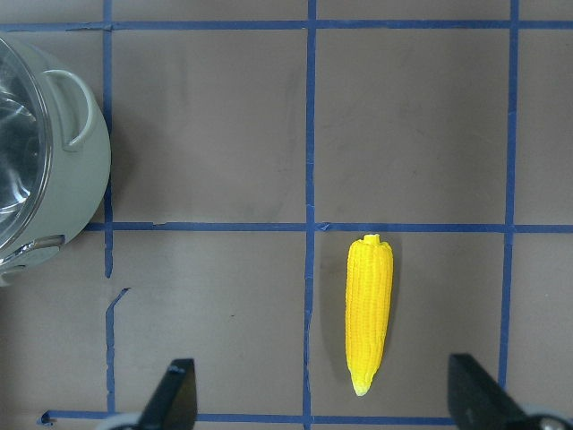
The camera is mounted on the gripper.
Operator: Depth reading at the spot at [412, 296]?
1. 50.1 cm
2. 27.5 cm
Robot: 1.
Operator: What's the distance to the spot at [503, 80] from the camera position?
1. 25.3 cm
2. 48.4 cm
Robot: 2.
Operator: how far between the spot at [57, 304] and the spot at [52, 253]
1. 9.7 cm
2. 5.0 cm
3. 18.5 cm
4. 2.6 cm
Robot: 1.
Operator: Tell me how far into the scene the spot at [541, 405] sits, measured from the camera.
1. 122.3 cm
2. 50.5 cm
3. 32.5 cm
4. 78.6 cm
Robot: 2.
